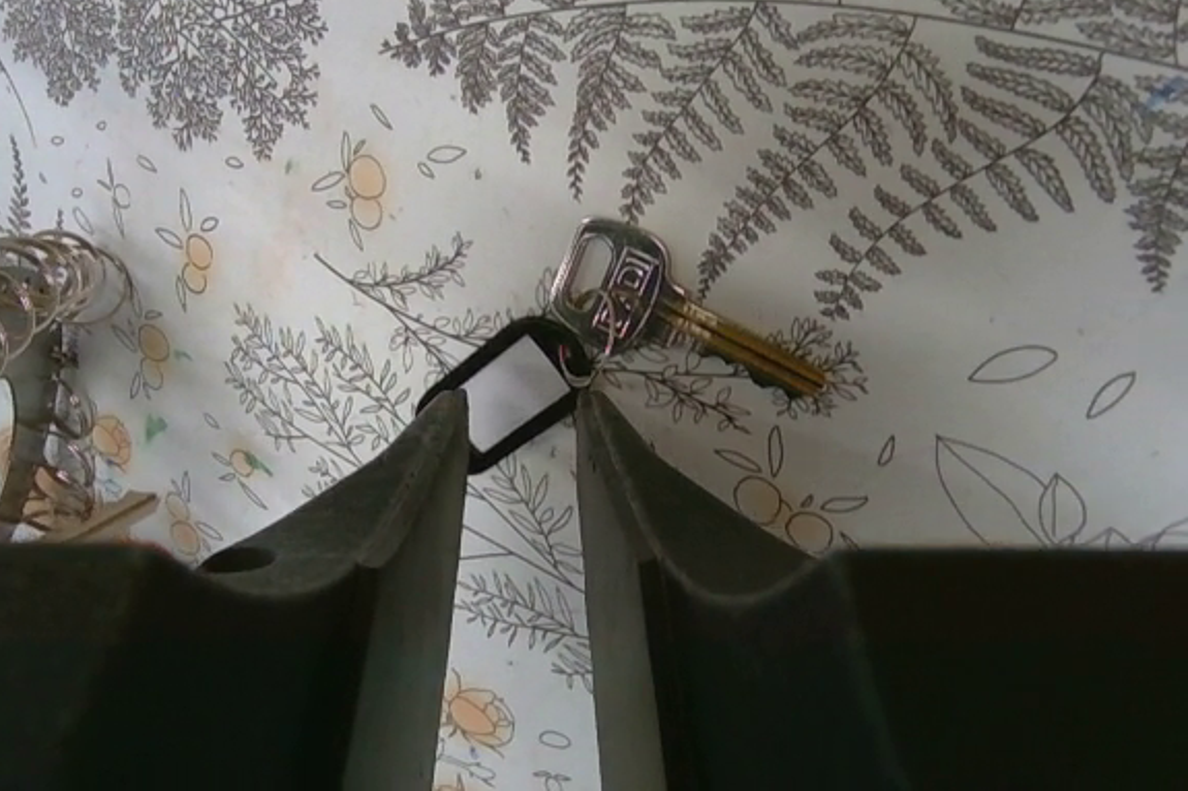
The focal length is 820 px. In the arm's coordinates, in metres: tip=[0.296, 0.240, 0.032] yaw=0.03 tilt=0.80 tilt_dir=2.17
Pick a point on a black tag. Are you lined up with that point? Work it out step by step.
Black tag: pixel (519, 376)
Spot straight below the gripper: (563, 382)
Error right in the picture ≈ -0.010 m
Error up in the picture ≈ -0.001 m
Picture right, in the arm's axes = (cos(yaw), sin(yaw)) = (cos(0.03), sin(0.03)) = (1.000, 0.030)
Picture up, in the arm's axes = (-sin(yaw), cos(yaw)) = (-0.030, 1.000)
Move = error right * picture right + error up * picture up = -0.010 * (1.000, 0.030) + (-0.001) * (-0.030, 1.000) = (-0.010, -0.001) m
Target = tip + move = (0.296, 0.240) + (-0.010, -0.001) = (0.286, 0.239) m
Distance to move = sqrt((-0.010)^2 + (-0.001)^2) = 0.010 m
Lined up (within 0.02 m)? 0.010 < 0.02, so yes
